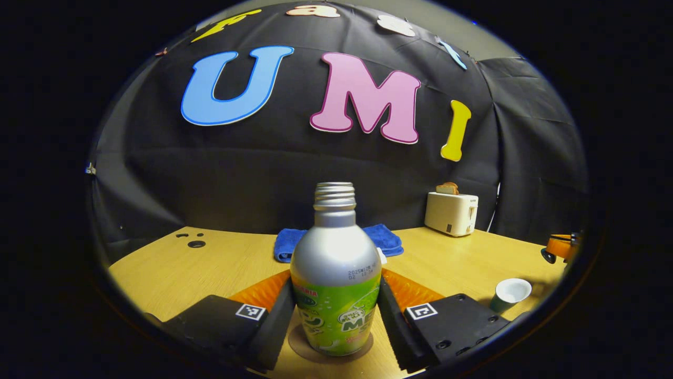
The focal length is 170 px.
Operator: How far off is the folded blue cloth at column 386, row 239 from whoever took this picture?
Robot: It's roughly 44.8 centimetres from the lens.
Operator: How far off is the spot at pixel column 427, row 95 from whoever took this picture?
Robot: It's roughly 45.8 centimetres from the lens.
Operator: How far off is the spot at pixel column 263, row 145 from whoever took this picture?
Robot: It's roughly 37.5 centimetres from the lens.
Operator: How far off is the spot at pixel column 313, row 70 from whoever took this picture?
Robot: It's roughly 34.2 centimetres from the lens.
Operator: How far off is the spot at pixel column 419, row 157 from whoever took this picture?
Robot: It's roughly 52.4 centimetres from the lens.
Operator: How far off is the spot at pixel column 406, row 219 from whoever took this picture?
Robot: It's roughly 59.6 centimetres from the lens.
